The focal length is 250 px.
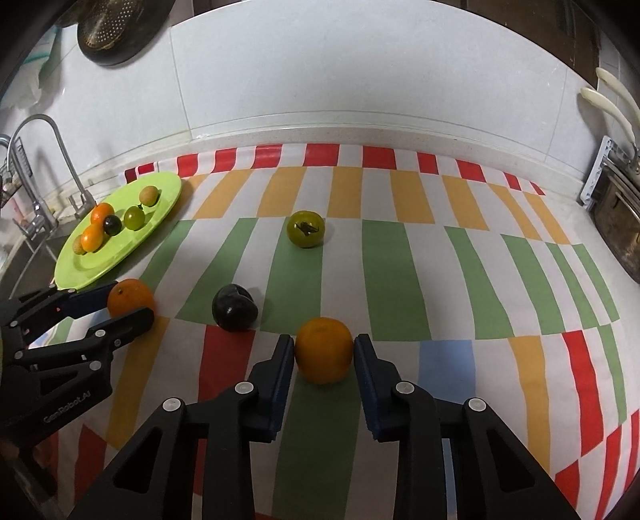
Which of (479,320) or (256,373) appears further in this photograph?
(479,320)

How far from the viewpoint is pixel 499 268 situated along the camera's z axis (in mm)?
174

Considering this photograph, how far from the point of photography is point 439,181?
0.264m

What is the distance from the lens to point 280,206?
0.766ft

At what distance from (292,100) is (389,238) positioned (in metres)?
0.232

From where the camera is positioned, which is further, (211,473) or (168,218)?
(168,218)

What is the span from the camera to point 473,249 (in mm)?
189

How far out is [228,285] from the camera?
0.145m

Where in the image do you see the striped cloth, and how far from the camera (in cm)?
(399, 280), 17.1 cm

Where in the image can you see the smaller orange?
(324, 349)

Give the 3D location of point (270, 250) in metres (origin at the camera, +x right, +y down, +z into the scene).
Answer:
(-0.043, -0.020, 0.194)

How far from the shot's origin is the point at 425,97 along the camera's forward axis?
0.794 feet

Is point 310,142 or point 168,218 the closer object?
point 168,218

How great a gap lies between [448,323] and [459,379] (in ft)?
0.129

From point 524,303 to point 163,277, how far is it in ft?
0.997

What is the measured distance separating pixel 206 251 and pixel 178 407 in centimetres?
16.0

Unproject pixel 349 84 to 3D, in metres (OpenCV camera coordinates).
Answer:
(0.032, -0.242, 0.242)

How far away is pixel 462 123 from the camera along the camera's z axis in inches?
10.17

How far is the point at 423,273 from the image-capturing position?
174 millimetres
